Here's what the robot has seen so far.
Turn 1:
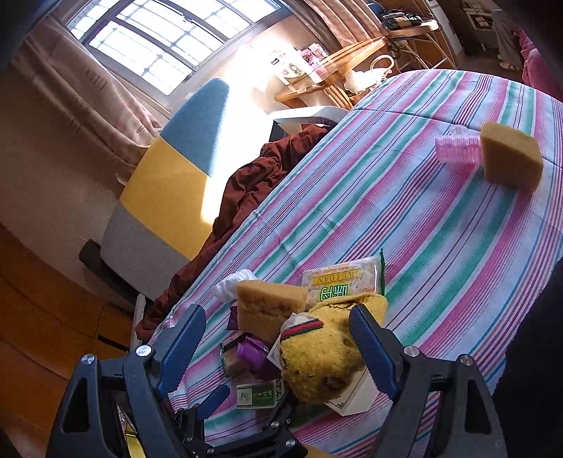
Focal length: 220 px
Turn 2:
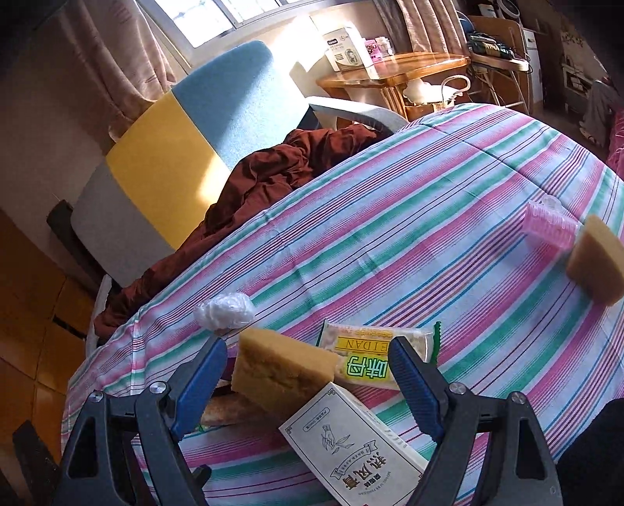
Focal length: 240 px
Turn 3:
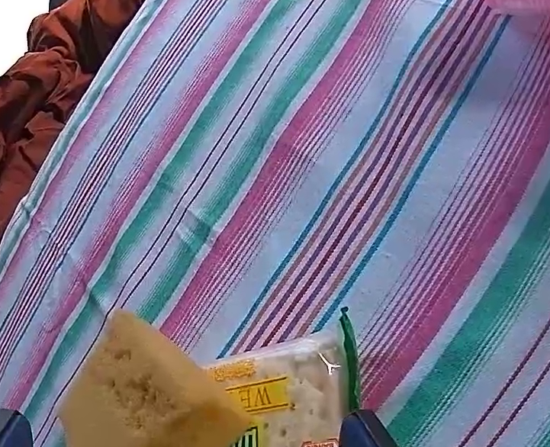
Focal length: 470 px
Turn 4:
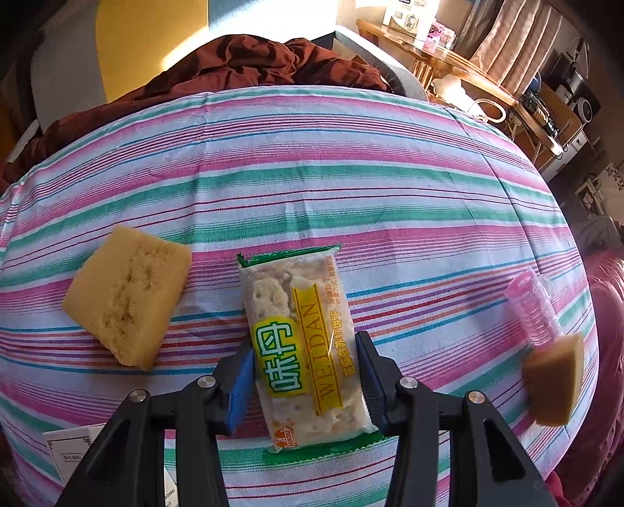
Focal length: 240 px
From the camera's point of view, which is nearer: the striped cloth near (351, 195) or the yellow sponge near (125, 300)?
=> The yellow sponge.
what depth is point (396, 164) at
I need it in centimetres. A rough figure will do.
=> 19 cm.
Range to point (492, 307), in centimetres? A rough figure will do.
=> 15 cm.
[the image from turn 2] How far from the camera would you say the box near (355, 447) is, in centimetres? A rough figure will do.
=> 11 cm.
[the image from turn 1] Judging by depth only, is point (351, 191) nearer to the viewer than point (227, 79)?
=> Yes.
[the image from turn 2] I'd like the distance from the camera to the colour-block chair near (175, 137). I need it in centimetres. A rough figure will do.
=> 66 cm.
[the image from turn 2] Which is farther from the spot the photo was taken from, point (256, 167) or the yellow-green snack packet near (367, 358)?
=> Point (256, 167).
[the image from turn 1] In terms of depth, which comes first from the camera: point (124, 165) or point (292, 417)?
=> Point (292, 417).
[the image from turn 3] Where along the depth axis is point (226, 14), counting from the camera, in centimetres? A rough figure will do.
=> 28 cm.
